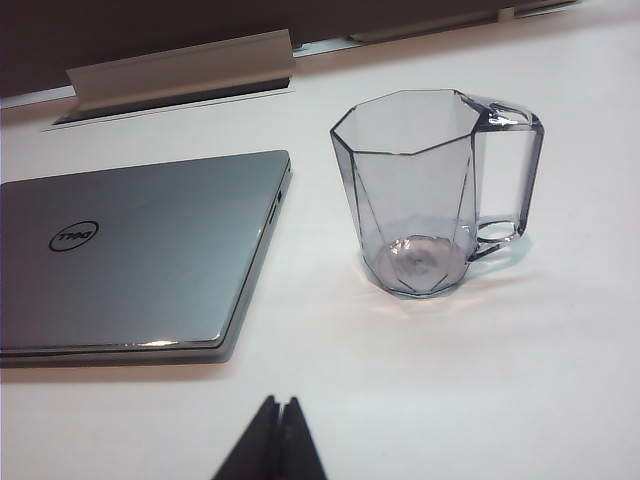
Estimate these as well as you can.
**Please tell me the depth of pixel 307,119 as seen from the camera. Give it in centimeters. A rough figure will do.**
53 cm

**Taking depth into account, what's the distance between pixel 549,236 and pixel 45,81 (centimeters)? A rough figure will do.**
83 cm

**How much distance lies between pixel 443,423 and pixel 448,98, point to point (centimeters)? A rough figure will do.**
17 cm

**How far is pixel 615,405 from me, looking through this camera (centimeters)? A rough figure will do.**
20 cm

**So which is further, pixel 45,81 or pixel 549,236?**
pixel 45,81

**what depth is pixel 448,98 at
Give it in centimeters. A rough figure will do.**
25 cm

**If I'm looking through this camera, how far away is pixel 41,375 (centimeters)? A rough figure will do.**
28 cm

